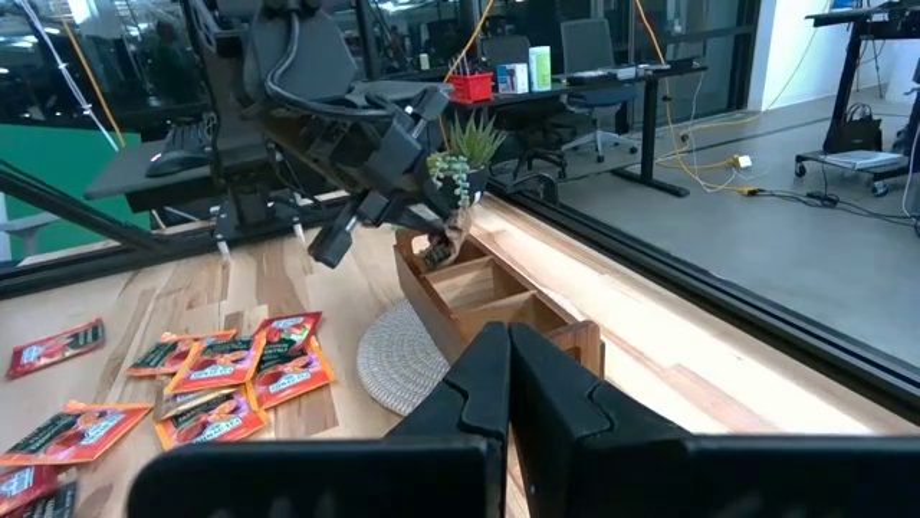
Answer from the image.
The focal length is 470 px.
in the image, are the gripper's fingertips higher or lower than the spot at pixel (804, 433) In the image, the gripper's fingertips appear higher than the spot at pixel (804, 433).
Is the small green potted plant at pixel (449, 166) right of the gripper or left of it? For the small green potted plant at pixel (449, 166), it's left.
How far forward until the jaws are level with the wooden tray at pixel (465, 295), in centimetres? Around 28.3 cm forward.
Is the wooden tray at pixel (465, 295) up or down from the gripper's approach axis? In the gripper's frame, pointing straight at the wooden tray at pixel (465, 295) requires the gripper to move down.
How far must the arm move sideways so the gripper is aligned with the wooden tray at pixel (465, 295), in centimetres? Should be 1.6 cm to the left.
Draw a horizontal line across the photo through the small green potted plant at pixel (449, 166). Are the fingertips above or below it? In the photo, the fingertips are below the small green potted plant at pixel (449, 166).
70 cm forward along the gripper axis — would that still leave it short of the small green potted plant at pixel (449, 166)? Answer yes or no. No
